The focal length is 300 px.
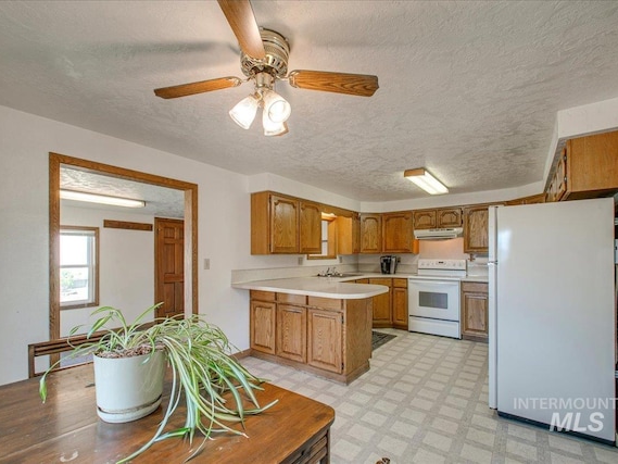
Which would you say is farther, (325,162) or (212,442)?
(325,162)

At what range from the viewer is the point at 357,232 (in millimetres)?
5685

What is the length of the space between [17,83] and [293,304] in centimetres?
280

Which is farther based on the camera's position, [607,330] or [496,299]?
[496,299]

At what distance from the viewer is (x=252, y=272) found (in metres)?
3.86

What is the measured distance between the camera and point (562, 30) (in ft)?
4.34

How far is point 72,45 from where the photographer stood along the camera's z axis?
1356mm

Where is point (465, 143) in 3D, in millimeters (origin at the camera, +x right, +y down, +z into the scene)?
(1369, -771, 2691)

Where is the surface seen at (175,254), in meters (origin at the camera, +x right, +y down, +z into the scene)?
(-2.65, 0.46, 5.88)

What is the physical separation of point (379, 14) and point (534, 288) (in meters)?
2.19

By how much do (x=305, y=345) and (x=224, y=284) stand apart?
115 cm

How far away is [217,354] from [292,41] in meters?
1.34

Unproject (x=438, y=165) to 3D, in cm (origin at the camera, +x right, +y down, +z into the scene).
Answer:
(142, -73, 336)

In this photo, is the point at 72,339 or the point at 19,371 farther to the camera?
the point at 19,371

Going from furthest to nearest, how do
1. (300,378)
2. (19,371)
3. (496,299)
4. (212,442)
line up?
(300,378) → (496,299) → (19,371) → (212,442)

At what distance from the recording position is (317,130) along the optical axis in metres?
2.40

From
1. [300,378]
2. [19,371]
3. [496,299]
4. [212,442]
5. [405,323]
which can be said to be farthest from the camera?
[405,323]

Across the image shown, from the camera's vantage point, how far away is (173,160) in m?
2.96

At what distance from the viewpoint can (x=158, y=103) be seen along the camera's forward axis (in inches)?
75.4

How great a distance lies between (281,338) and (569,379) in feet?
8.25

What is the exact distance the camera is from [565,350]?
218 centimetres

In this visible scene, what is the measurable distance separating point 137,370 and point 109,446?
0.63 ft

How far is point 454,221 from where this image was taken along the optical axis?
498 centimetres
